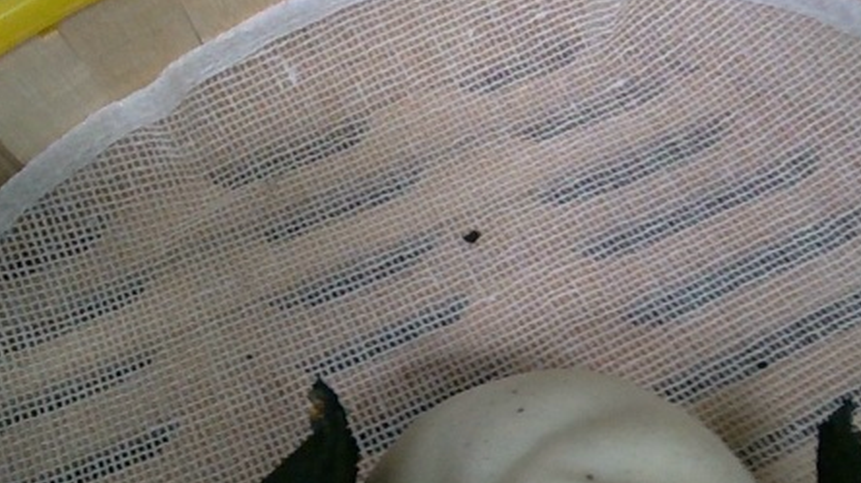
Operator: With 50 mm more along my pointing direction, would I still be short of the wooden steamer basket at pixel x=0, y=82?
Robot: no
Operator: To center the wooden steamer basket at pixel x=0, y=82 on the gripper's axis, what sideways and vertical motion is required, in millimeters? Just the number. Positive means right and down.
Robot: -82, -39
